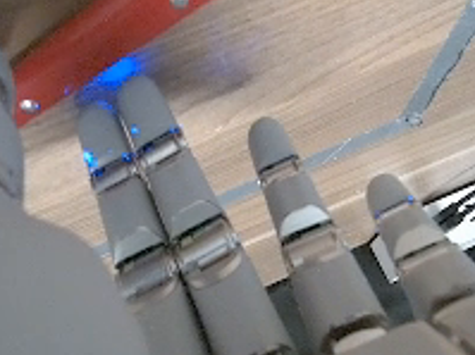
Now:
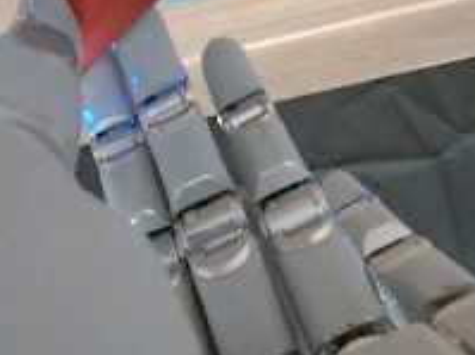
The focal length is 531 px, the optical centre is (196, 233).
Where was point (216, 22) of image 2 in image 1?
hidden
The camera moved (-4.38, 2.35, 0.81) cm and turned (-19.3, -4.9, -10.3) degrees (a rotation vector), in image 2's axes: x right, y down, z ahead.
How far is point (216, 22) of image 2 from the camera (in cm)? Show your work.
In image 1: hidden, so can't triangulate
Depth by eye ~ 31.3 cm
